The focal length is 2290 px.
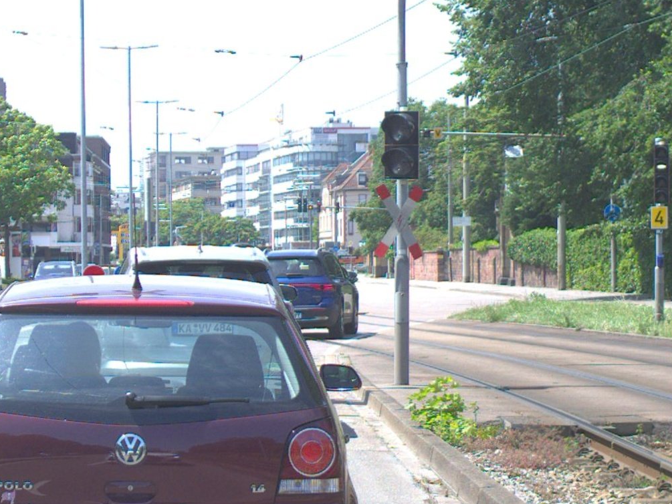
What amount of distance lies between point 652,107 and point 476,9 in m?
11.7

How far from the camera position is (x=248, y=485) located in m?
7.60

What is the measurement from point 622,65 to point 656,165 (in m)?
5.53

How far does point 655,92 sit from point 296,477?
57913 millimetres

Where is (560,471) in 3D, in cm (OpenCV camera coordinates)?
(163, 159, 1680)

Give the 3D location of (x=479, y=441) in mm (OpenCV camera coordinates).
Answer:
(1140, 1498, 18279)

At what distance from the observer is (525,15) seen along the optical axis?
70.7 meters

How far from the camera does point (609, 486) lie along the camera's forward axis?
16.1 meters

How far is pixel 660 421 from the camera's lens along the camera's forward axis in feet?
64.2

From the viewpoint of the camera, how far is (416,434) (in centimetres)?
2022

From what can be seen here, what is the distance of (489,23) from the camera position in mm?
73726

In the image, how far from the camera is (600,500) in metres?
14.2

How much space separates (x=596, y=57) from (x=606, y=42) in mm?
707

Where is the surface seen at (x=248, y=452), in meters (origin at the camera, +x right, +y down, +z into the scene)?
(-0.29, 0.66, 7.62)

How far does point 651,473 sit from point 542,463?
886 mm

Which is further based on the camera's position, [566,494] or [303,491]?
[566,494]

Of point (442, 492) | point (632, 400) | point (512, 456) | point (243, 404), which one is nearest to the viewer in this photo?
point (243, 404)

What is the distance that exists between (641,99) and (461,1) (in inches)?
478

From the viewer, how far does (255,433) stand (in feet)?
25.0

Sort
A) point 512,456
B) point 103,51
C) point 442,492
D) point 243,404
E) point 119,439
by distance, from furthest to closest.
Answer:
point 103,51
point 512,456
point 442,492
point 243,404
point 119,439

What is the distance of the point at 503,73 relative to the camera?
72160 millimetres

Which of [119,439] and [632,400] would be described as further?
[632,400]
